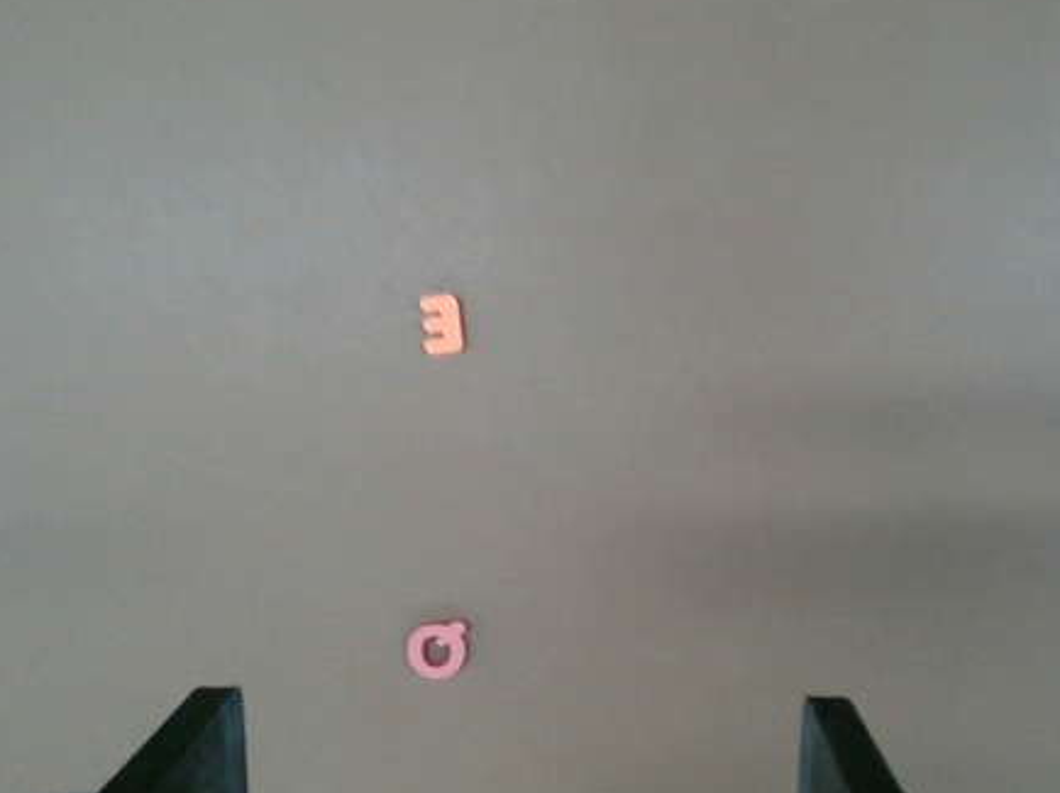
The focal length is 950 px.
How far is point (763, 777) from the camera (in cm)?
54.7
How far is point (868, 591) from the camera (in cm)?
53.8
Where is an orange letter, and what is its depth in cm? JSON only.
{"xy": [443, 311], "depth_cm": 52.5}
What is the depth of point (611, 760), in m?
0.549
